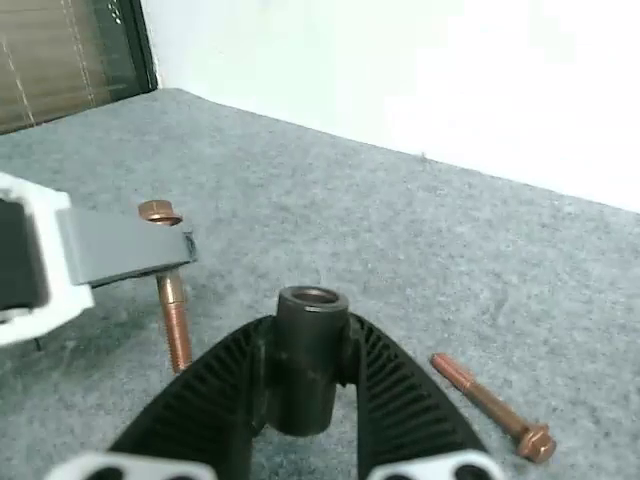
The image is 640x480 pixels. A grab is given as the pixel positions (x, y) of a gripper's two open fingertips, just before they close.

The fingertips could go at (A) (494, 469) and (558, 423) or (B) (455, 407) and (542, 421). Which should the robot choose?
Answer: A

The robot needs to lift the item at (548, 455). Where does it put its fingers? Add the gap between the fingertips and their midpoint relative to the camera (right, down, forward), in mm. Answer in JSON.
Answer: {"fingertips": [[465, 431], [529, 398]], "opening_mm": 43, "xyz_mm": [85, 89, 231]}

